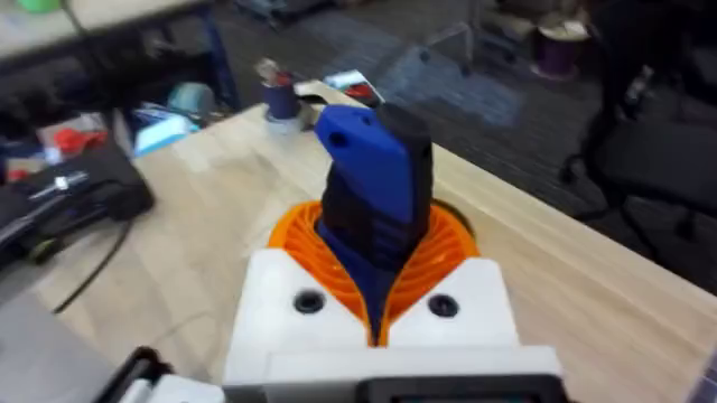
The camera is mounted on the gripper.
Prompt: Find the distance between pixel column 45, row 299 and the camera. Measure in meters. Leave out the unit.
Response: 0.588

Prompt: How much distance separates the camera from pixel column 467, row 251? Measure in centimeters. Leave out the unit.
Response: 14.5

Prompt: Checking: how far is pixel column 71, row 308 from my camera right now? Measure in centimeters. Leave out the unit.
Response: 57.5

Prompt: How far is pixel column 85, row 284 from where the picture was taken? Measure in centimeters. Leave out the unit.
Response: 60.4

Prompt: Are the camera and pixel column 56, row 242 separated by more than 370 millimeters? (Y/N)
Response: Y

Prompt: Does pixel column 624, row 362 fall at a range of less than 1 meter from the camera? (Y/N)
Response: Y

